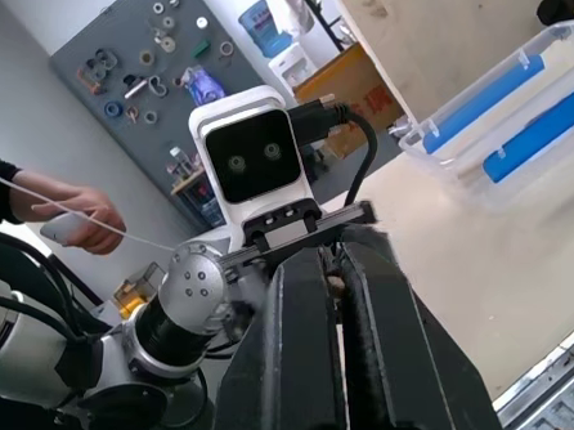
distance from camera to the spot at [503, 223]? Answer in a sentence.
Along the camera's viewing axis, the spot at [503, 223] is 42.9cm out.
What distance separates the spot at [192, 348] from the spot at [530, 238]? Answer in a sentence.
Measured in 3D, the distance from the spot at [192, 348] to the spot at [530, 238] is 27.1cm.
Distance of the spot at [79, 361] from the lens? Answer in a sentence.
The distance from the camera to the spot at [79, 361] comes out to 34.7cm.
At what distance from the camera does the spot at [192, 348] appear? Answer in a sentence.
The distance from the camera to the spot at [192, 348] comes out to 35.8cm.
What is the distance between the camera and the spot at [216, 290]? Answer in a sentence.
The spot at [216, 290] has a depth from the camera of 32.8cm.
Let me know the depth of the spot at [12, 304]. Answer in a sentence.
From where the picture was taken, the spot at [12, 304] is about 31.6cm away.
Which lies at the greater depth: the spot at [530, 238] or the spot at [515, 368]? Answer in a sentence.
Given the spot at [530, 238] and the spot at [515, 368], the farther one from the lens is the spot at [530, 238].
